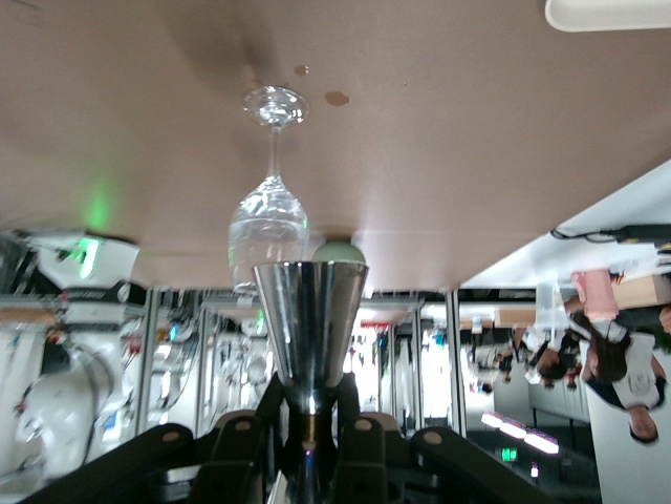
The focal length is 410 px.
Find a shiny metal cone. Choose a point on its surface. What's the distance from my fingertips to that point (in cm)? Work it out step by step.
Where the fingertips would meet: at (313, 410), depth ≈ 16.4 cm
Shiny metal cone: at (310, 299), depth ≈ 12.6 cm
Ahead = object depth - fingertip depth = 12.6 - 16.4 = -3.8 cm
Right of the fingertips ≈ 0.2 cm
Down from the fingertips ≈ -4.9 cm
Distance = sqrt(ahead^2 + right^2 + down^2) = sqrt((-3.8)^2 + 0.2^2 + (-4.9)^2) = 6.2 cm
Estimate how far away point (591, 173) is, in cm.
58.6
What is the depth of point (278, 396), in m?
0.14
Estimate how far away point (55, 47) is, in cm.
34.5
